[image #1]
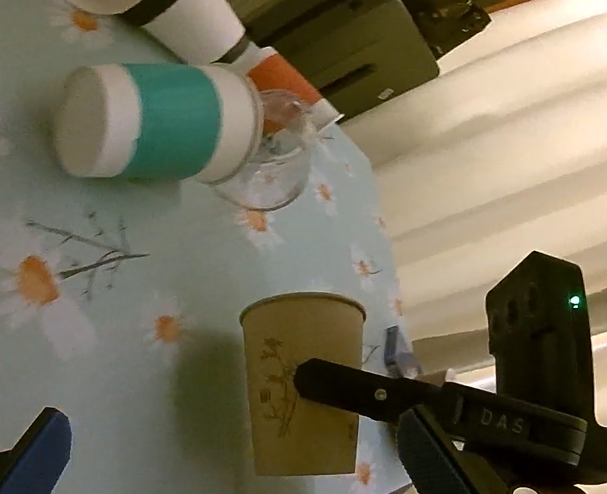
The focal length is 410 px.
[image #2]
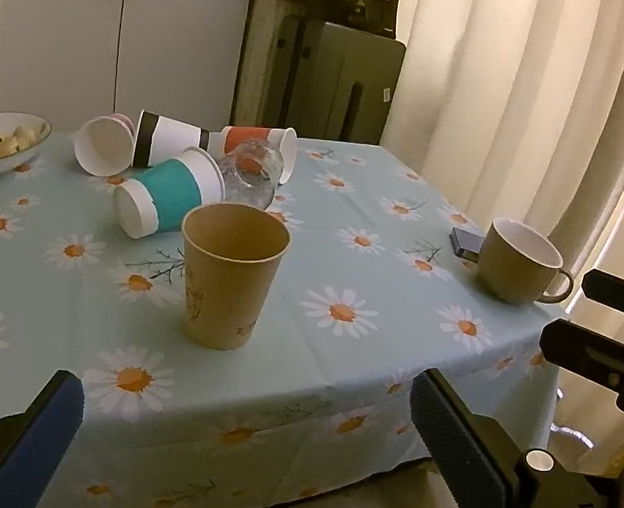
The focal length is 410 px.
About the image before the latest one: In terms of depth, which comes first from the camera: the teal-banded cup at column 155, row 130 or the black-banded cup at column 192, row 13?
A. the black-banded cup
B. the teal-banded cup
B

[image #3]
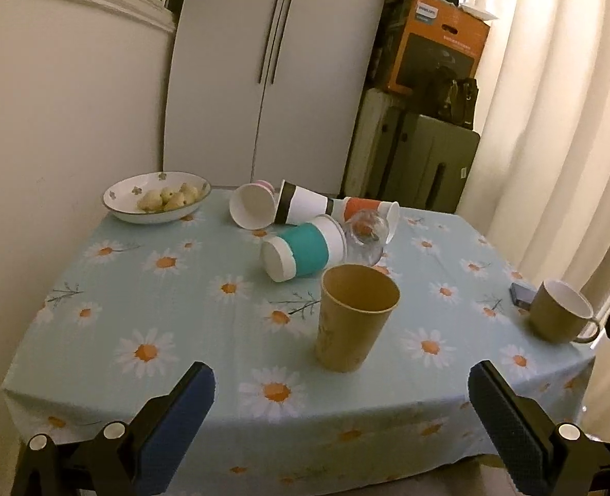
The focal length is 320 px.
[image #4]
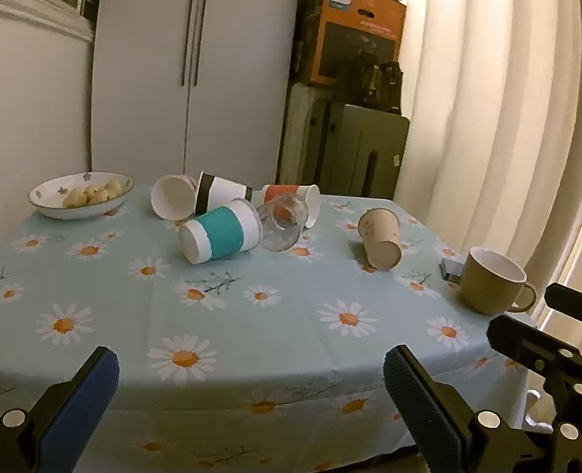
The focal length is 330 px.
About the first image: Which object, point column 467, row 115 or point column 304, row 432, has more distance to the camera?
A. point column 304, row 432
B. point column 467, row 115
B

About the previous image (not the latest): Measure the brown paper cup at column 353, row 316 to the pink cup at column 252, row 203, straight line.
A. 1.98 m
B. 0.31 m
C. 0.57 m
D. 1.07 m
B

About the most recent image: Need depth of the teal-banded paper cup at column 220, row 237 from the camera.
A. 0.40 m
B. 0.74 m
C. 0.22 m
A

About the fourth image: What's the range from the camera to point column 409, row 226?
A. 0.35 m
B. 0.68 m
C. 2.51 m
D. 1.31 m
B

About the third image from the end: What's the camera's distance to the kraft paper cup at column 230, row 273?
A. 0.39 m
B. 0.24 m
B

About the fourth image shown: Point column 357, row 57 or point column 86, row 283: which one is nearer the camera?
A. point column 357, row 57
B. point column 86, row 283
B

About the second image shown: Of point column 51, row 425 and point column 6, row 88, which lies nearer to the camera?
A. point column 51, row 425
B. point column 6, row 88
A

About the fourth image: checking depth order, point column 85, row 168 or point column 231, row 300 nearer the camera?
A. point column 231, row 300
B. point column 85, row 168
A

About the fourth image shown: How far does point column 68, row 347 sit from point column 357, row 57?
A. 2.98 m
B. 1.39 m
B

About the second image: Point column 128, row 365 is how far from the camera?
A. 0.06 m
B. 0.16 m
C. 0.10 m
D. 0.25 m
D

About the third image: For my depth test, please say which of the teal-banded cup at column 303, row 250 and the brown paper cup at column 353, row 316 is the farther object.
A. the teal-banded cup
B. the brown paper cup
A

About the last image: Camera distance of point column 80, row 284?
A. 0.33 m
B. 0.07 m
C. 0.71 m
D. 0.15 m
A

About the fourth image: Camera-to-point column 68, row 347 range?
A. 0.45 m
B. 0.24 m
B

